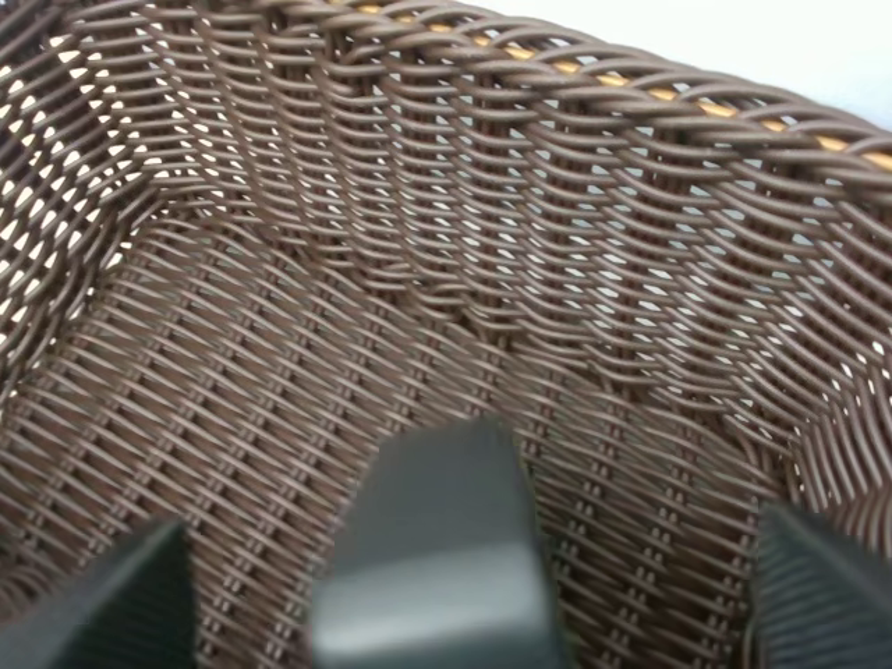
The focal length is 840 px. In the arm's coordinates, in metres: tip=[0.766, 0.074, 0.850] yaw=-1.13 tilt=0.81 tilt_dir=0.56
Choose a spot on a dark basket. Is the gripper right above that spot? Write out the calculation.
Dark basket: at (308, 229)
Spot straight below the gripper: (519, 637)
Error right in the picture ≈ -0.069 m
Error up in the picture ≈ 0.138 m
Picture right, in the arm's axes = (cos(yaw), sin(yaw)) = (cos(-1.13), sin(-1.13)) = (0.427, -0.904)
Picture up, in the arm's axes = (-sin(yaw), cos(yaw)) = (0.904, 0.427)
Move = error right · picture right + error up · picture up = -0.069 · (0.427, -0.904) + 0.138 · (0.904, 0.427) = (0.095, 0.121) m
New position = tip + move = (0.766, 0.074) + (0.095, 0.121) = (0.861, 0.195) m
Distance to move = √(0.095² + 0.121²) = 0.154 m
Lined up (within 0.02 m)? 0.154 ≥ 0.02, so no
